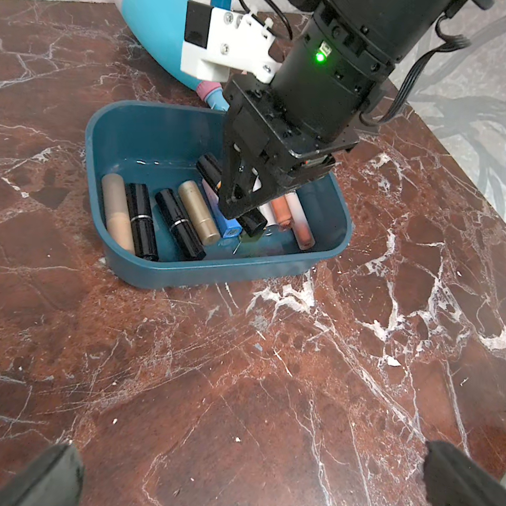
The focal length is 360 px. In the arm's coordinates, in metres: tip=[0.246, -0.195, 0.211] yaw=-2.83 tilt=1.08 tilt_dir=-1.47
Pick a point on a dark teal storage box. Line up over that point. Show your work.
Dark teal storage box: pixel (148, 140)
Spot straight below the gripper: (146, 486)
Offset right in the image: about -0.045 m
Offset up in the image: about 0.280 m
Image right, in the arm's axes = (cos(yaw), sin(yaw)) = (cos(-2.83), sin(-2.83)) = (-0.952, -0.307)
Image up, in the arm's axes = (-sin(yaw), cos(yaw)) = (0.307, -0.952)
Move = offset right * image right + offset up * image up = -0.045 * (-0.952, -0.307) + 0.280 * (0.307, -0.952) = (0.129, -0.253) m
Target = tip + move = (0.246, -0.195) + (0.129, -0.253) = (0.375, -0.448) m
Distance to move = sqrt(0.129^2 + (-0.253)^2) = 0.284 m
Lined up before moving (within 0.02 m)? 0.284 >= 0.02, so no
